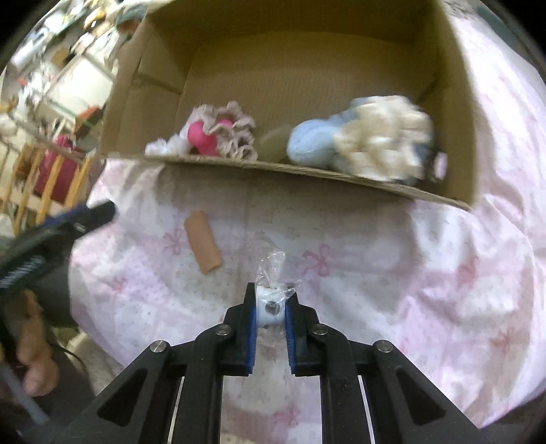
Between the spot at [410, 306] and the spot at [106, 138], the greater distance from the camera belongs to the spot at [106, 138].
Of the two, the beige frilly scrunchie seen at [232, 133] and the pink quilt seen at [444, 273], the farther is the beige frilly scrunchie.
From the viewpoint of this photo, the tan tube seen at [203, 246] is 0.165 m away.
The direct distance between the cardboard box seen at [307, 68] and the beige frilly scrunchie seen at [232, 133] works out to 0.106 m.
